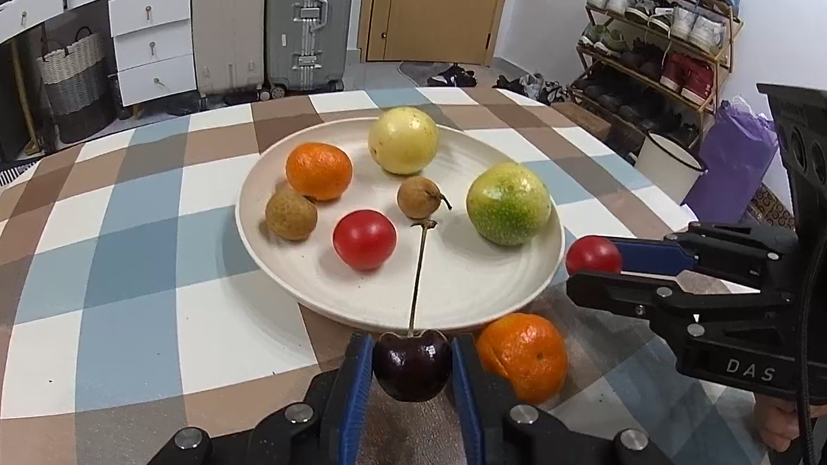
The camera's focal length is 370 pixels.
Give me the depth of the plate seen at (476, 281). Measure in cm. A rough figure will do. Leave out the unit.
24
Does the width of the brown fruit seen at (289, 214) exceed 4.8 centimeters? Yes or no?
No.
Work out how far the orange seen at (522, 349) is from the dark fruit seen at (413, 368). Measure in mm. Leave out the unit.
72
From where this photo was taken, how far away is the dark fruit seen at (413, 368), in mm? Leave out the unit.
115
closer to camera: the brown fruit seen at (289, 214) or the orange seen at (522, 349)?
orange
